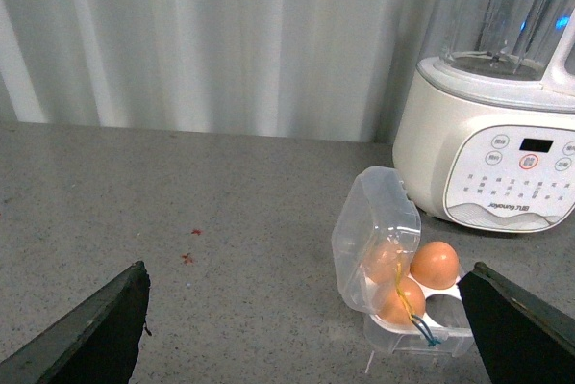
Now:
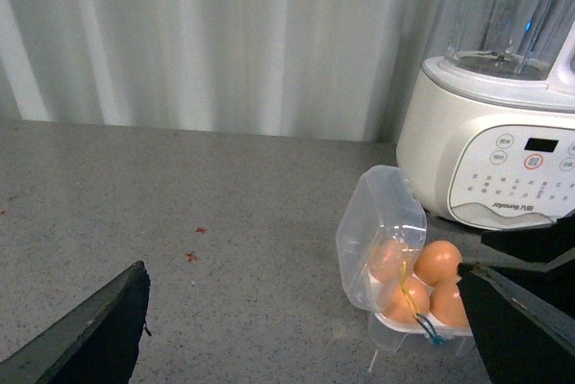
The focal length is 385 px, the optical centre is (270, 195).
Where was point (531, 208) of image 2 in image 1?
[526, 208]
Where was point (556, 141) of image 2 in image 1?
[551, 142]
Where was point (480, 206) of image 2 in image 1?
[476, 206]
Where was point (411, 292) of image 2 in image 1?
[406, 293]
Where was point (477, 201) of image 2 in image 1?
[473, 202]
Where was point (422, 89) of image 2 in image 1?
[418, 89]
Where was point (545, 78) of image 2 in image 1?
[540, 78]
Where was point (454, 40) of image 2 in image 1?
[449, 41]
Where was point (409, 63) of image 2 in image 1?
[405, 63]
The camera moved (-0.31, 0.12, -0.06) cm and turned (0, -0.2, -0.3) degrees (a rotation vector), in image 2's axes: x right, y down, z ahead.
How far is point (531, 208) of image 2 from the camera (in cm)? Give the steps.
In image 1: (526, 208)
Lens distortion: small
With the camera's turn undone = (526, 208) rotated by (0, 0.2, 0.3) degrees = (528, 209)
Parallax in x = 528 - 531 = -3 px, too small to triangulate
Estimated depth ≈ 43.9 cm
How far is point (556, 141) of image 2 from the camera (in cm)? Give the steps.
In image 1: (551, 142)
Lens distortion: small
With the camera's turn undone = (551, 142) rotated by (0, 0.2, 0.3) degrees = (553, 143)
Parallax in x = 553 - 556 = -3 px, too small to triangulate
Estimated depth ≈ 39.5 cm
